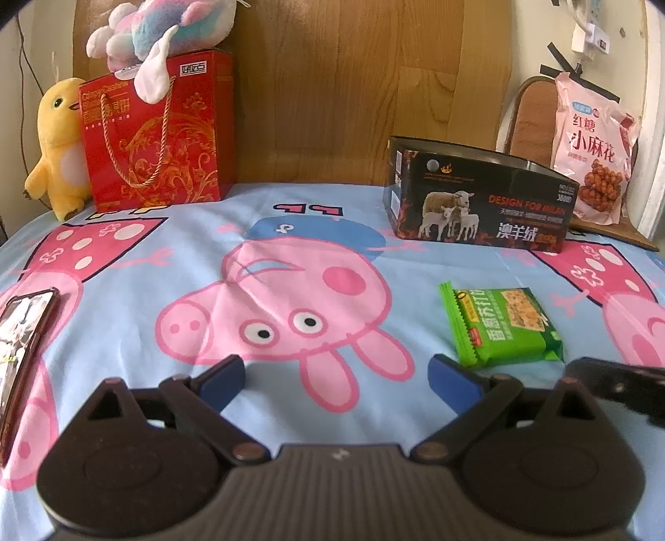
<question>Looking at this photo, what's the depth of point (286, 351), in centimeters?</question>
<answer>about 17.1 centimeters</answer>
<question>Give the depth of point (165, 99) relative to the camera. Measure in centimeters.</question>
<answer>about 27.6 centimeters</answer>
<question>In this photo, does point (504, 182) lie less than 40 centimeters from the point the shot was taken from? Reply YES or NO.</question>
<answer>YES</answer>
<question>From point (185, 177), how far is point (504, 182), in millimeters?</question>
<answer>about 367 millimeters</answer>
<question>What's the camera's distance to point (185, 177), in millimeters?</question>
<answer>about 345 millimeters</answer>
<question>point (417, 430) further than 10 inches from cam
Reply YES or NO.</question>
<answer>NO</answer>
